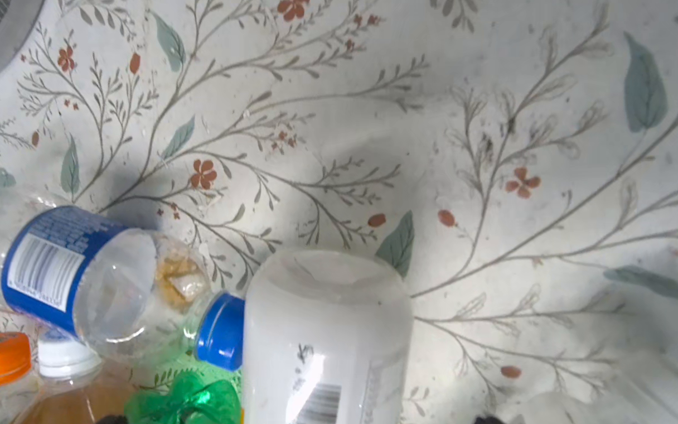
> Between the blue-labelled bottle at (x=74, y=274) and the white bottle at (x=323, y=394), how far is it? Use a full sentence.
Going straight from the white bottle at (x=323, y=394) to the blue-labelled bottle at (x=74, y=274) covers 5 inches.
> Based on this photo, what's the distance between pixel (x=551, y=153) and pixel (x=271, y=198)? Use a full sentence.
A string stretched from pixel (x=551, y=153) to pixel (x=271, y=198) would measure 5 inches.
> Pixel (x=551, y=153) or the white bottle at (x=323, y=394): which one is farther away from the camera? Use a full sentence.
In terms of distance to the camera, between pixel (x=551, y=153) and the white bottle at (x=323, y=394) the larger belongs to pixel (x=551, y=153).
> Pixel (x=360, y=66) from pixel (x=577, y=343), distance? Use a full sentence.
A straight line from pixel (x=360, y=66) to pixel (x=577, y=343) would be 6 inches long.
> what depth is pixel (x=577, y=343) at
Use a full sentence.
Pixel (x=577, y=343) sits 7 inches from the camera.
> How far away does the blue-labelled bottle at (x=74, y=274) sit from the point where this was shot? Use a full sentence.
The depth of the blue-labelled bottle at (x=74, y=274) is 6 inches.
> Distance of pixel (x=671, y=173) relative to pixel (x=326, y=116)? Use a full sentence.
The distance from pixel (x=326, y=116) to pixel (x=671, y=173) is 5 inches.
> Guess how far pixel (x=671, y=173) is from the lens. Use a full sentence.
As far as I can tell, pixel (x=671, y=173) is 6 inches from the camera.
